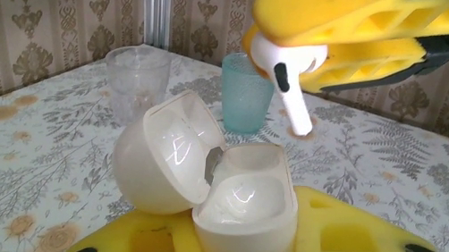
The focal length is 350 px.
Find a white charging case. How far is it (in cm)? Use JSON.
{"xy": [243, 222], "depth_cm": 6.3}
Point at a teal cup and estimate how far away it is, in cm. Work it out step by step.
Location: (248, 92)
Opposite edges: (222, 93), (273, 93)
Size in the image = 273 - 222 = 51 px
True size ≈ 6.8 cm
Distance = focal length · true size / size in the image = 350 · 6.8 / 51 = 46.7 cm
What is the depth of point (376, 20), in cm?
9.1
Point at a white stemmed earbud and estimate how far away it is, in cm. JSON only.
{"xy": [288, 79], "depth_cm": 9.1}
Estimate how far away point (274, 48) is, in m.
0.09
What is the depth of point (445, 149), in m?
0.52
